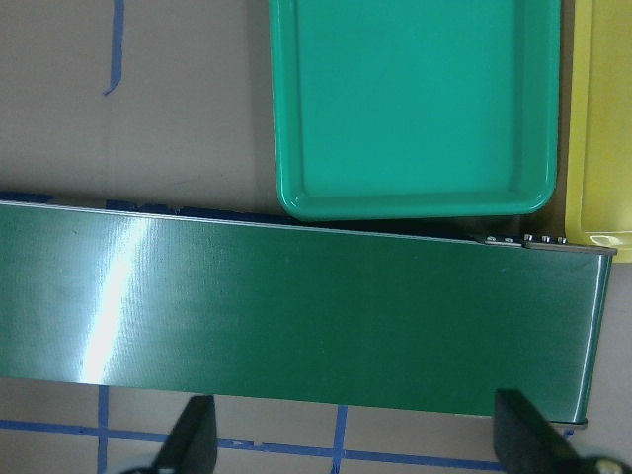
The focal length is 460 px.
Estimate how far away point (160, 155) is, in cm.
43.9
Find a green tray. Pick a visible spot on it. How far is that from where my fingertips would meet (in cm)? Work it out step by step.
Where the fingertips would meet: pixel (351, 402), depth ≈ 16.0 cm
Green tray: pixel (416, 106), depth ≈ 42.7 cm
Forward = object depth - fingertip depth = 42.7 - 16.0 = 26.7 cm
Right of the fingertips ≈ 7.9 cm
Down from the fingertips ≈ -17.9 cm
Total distance = sqrt(forward^2 + right^2 + down^2) = sqrt(26.7^2 + 7.9^2 + (-17.9)^2) = 33.1 cm
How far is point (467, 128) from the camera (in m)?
0.429
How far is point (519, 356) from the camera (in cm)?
39.3
